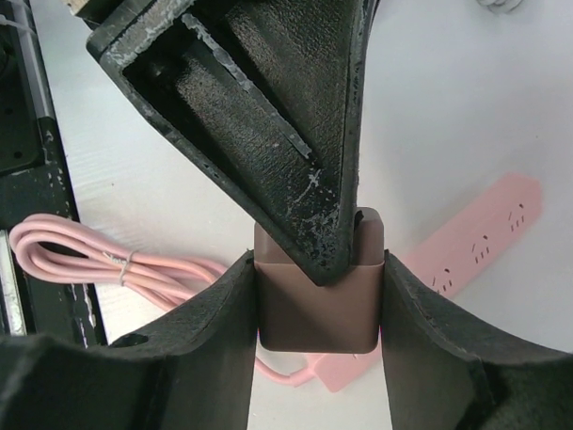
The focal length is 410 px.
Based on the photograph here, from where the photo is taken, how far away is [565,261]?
33.3 centimetres

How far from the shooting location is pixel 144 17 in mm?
91

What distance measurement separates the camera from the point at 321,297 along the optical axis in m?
0.125

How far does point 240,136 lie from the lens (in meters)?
0.109

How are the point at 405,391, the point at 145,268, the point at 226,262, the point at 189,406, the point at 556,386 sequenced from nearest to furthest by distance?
1. the point at 556,386
2. the point at 189,406
3. the point at 405,391
4. the point at 145,268
5. the point at 226,262

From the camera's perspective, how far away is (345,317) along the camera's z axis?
0.126 meters

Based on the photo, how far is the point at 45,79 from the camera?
1.222ft

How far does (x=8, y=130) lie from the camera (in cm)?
34.8

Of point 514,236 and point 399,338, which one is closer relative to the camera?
point 399,338

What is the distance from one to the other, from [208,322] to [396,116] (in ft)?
1.053

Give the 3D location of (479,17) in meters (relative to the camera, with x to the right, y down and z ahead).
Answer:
(0.194, -0.199, 0.389)

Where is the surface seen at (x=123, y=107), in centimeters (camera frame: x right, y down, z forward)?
(-14.0, -9.3, 36.6)

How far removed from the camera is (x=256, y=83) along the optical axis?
0.102 metres

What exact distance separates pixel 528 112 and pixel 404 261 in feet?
0.660

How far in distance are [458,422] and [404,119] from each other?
0.336m

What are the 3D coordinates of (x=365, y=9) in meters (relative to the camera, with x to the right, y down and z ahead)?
(0.018, -0.048, 0.093)

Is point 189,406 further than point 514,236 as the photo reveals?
No

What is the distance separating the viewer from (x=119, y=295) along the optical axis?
12.94 inches

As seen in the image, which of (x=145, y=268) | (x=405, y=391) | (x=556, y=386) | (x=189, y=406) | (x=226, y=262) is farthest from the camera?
(x=226, y=262)

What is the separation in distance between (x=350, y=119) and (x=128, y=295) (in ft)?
0.916

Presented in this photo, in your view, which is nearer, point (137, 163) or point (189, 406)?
point (189, 406)

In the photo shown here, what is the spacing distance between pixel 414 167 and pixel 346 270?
10.13 inches

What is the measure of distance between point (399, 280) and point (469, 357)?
0.175 ft
